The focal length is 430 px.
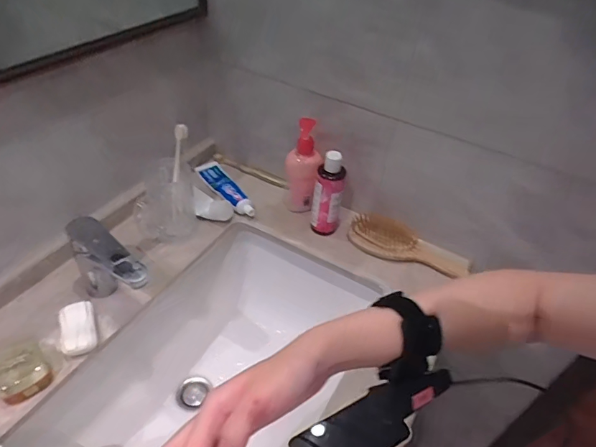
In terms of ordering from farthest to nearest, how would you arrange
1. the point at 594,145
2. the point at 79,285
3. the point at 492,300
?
the point at 79,285, the point at 594,145, the point at 492,300

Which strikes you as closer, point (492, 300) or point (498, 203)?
point (492, 300)

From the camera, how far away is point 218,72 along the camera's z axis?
0.828m

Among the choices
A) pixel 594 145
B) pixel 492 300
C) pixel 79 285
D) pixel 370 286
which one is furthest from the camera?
pixel 370 286

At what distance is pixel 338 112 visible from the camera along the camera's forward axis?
75.4 centimetres

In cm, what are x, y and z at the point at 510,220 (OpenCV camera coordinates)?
(34.1, -0.4, 68.3)

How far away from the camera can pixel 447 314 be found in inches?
13.76

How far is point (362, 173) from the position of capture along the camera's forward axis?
797mm

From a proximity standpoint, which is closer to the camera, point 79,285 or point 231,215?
point 79,285

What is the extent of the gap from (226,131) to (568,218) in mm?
663

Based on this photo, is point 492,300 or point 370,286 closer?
point 492,300

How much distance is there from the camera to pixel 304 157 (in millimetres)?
778

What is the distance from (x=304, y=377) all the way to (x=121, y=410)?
0.555 metres

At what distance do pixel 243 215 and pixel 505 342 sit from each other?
0.544 m

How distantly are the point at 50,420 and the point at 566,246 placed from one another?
854 mm

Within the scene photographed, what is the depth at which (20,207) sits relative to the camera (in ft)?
2.117

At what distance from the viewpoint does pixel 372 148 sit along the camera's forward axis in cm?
75.6

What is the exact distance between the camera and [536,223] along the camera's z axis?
2.209 ft

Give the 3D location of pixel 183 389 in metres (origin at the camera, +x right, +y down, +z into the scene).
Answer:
(-0.202, 0.293, 0.754)

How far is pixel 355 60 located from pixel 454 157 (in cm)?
22.6

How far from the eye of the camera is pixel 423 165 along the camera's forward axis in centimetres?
72.0

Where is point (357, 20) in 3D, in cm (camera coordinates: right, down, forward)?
(10.0, -33.9, 71.2)

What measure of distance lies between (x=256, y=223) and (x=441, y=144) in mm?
358
